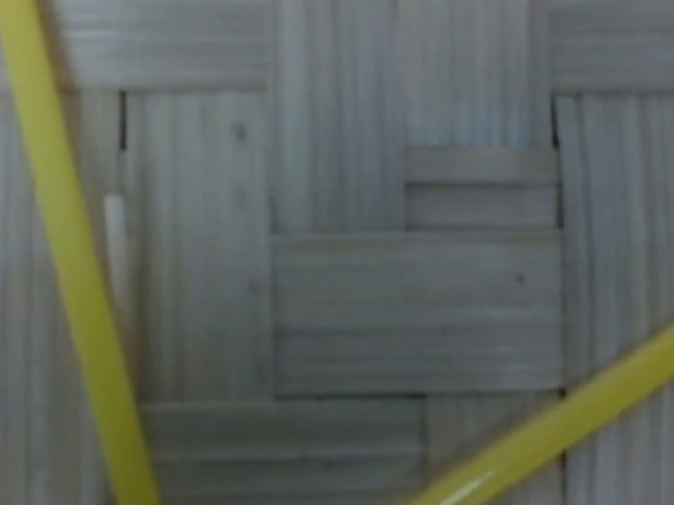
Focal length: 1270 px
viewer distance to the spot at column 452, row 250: 122 mm
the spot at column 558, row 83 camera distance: 126 mm
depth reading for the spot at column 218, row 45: 123 mm
